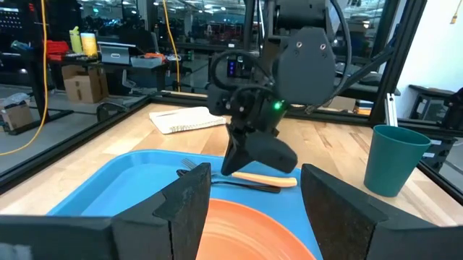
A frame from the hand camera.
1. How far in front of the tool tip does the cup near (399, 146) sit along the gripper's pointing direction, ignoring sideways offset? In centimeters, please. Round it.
24 cm
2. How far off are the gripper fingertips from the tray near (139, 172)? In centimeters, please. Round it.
35 cm
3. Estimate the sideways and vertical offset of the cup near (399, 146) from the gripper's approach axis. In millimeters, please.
right: 254 mm and down: 93 mm
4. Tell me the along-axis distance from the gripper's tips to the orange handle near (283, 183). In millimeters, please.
253 mm
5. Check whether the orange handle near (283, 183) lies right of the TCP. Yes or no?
yes
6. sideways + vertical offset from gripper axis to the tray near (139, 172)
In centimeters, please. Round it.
left: 18 cm and down: 15 cm
